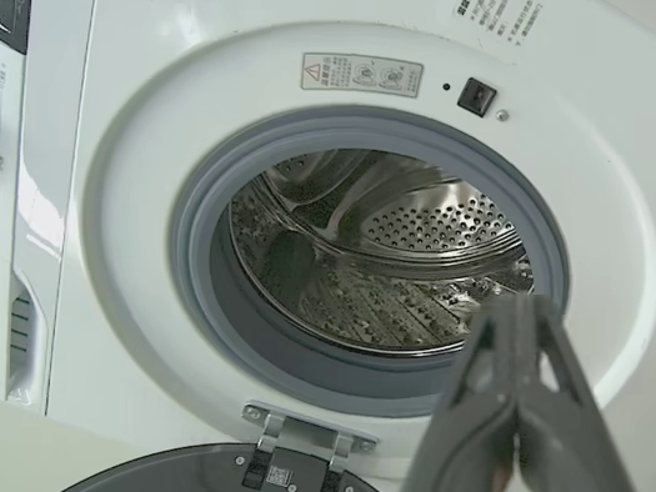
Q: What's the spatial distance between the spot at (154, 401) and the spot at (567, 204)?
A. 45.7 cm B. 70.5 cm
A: A.
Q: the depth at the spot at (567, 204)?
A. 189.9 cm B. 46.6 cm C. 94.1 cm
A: B.
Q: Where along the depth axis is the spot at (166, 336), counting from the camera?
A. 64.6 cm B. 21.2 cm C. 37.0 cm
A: A.
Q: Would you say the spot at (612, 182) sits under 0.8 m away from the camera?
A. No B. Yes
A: B.
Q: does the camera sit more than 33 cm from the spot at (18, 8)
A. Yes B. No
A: A.
